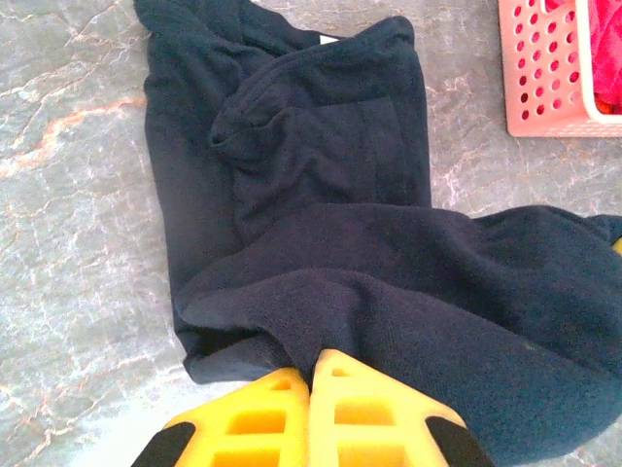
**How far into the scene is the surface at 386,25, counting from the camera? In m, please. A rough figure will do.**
0.27 m

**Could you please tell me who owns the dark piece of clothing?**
I'm afraid the photo can't tell me who owns it.

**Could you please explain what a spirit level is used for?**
A spirit level is used to check whether a surface is perfectly horizontal or vertical.

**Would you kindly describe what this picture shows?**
A yellow gripper is pinching a dark navy piece of fabric that lies on a grey, marble-patterned surface, with part of a pink perforated basket holding something reddish-pink in the top right corner.

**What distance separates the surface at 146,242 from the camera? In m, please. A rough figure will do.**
0.25 m

